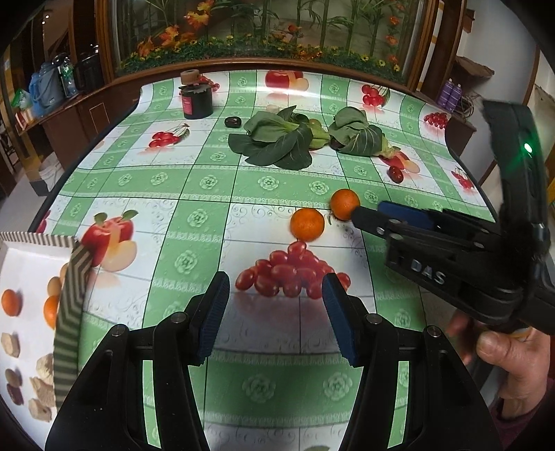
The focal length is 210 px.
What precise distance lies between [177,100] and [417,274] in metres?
0.51

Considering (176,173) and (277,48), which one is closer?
(176,173)

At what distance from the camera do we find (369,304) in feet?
0.54

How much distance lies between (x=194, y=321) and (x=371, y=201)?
234 millimetres

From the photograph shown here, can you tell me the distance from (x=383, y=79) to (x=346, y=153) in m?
1.10

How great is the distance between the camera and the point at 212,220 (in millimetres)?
204

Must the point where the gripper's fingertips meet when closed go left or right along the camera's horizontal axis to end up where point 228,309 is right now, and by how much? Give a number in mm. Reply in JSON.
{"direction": "left", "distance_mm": 36}

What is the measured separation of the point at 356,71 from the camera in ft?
2.94

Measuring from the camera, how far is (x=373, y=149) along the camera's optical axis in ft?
0.93

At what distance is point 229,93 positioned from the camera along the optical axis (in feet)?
1.27

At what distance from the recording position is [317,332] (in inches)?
5.86

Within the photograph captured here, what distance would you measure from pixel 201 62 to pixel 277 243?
1082 mm

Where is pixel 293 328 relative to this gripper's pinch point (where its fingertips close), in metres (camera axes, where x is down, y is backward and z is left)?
(0.043, -0.020, -0.015)

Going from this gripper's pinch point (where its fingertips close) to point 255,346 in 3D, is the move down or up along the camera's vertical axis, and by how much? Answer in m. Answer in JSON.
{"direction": "down", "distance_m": 0.054}

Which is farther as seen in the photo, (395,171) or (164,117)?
(164,117)

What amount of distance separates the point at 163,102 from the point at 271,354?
520mm

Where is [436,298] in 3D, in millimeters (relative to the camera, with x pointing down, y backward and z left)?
(75, -169, -171)

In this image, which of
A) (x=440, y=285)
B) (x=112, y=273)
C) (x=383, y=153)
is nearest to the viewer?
(x=440, y=285)

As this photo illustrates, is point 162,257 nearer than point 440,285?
No

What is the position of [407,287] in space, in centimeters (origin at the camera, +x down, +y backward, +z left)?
(6.0, -17.5, -13.0)

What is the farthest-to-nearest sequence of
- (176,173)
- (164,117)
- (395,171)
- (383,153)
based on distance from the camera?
(164,117)
(383,153)
(395,171)
(176,173)

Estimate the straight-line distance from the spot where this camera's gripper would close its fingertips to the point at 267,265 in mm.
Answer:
51

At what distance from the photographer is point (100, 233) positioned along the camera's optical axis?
0.18m

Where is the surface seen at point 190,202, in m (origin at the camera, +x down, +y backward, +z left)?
(-0.026, -0.216, 0.091)

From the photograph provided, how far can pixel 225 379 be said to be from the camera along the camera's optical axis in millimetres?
122

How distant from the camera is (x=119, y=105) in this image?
870 millimetres

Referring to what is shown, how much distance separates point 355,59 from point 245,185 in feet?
3.93
